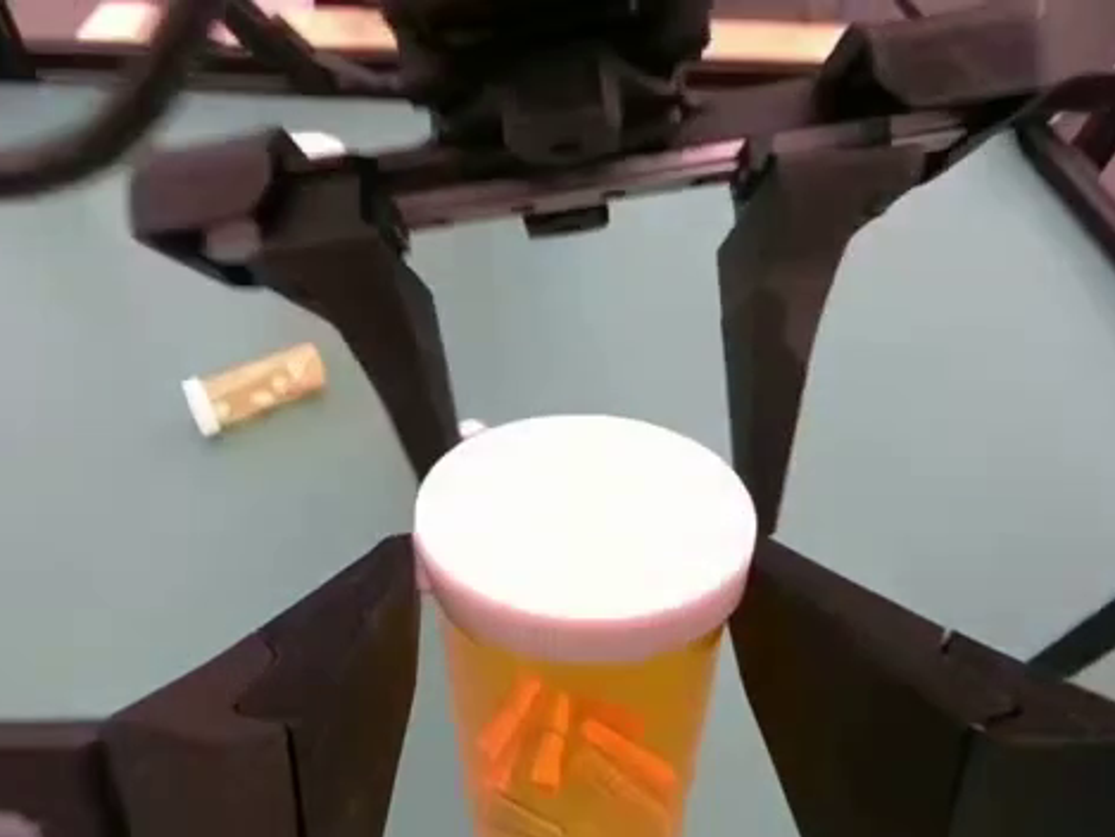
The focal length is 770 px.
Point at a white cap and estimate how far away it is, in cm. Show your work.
Pixel: (583, 519)
Edges: (414, 539), (754, 539)
Size in the image = 754 - 414 = 340 px
Real size ~ 4.2 cm
Depth = focal length * real size / size in the image = 770 * 4.2 / 340 = 9.5 cm
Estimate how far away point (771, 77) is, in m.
0.585
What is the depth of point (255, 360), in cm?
39.2
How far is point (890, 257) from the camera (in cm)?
45.7
